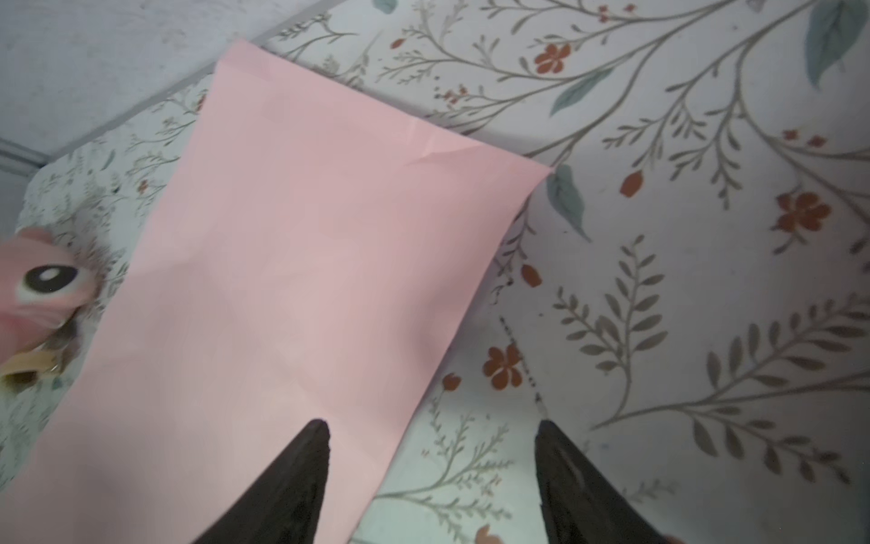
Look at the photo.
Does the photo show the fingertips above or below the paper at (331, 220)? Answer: below
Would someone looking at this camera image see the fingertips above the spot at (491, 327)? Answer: no
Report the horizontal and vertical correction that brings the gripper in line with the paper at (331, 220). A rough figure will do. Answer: left: 6 cm, then up: 3 cm
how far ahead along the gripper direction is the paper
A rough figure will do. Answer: 11 cm
